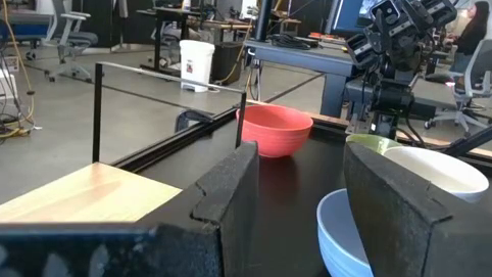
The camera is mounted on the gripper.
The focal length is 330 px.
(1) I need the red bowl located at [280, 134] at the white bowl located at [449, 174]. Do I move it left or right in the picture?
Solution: right
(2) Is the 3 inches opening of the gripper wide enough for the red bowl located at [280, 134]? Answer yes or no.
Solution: no
